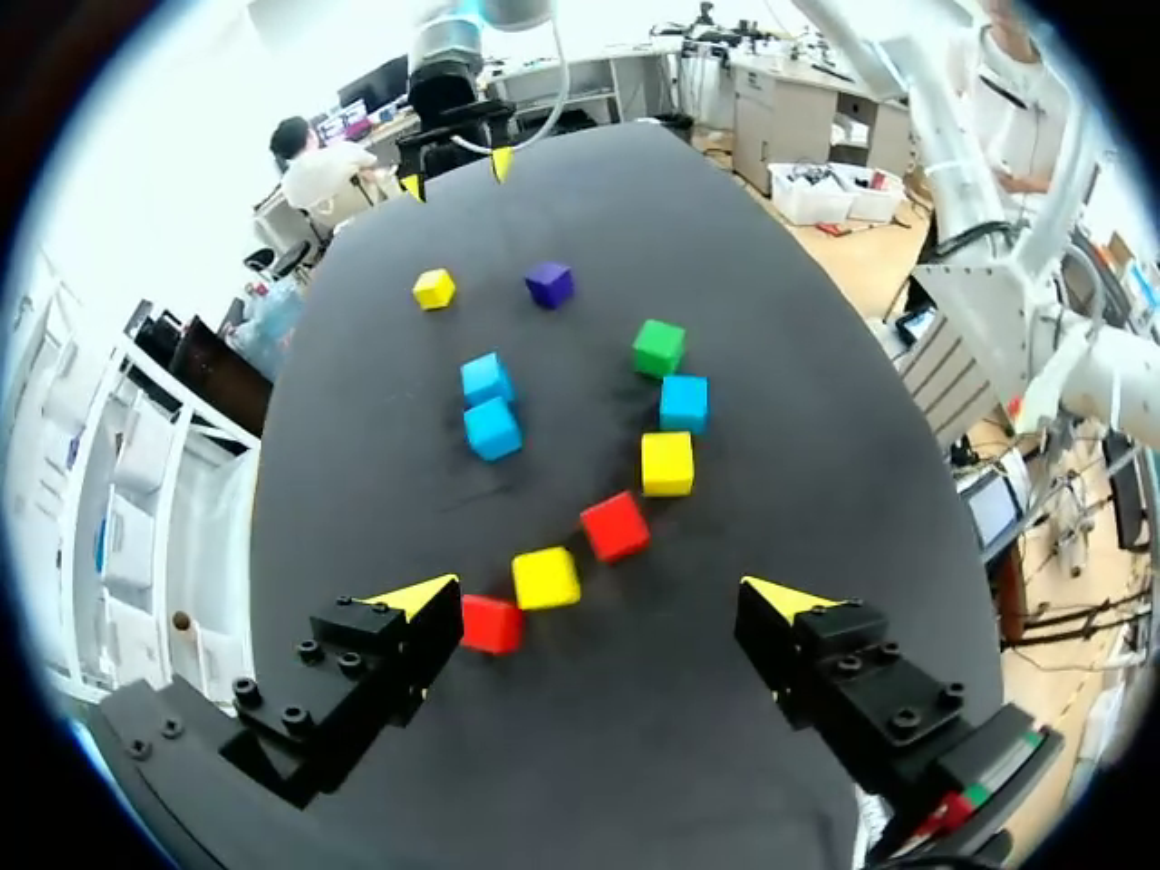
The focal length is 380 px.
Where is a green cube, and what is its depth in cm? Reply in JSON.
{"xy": [658, 348], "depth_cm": 26.7}
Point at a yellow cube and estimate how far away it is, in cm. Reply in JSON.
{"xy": [666, 452], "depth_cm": 23.2}
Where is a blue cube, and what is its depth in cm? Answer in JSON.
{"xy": [682, 390], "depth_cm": 24.9}
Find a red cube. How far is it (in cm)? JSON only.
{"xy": [613, 524], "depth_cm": 21.9}
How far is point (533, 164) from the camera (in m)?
0.508
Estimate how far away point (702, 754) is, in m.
0.171
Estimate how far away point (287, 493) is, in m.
0.300
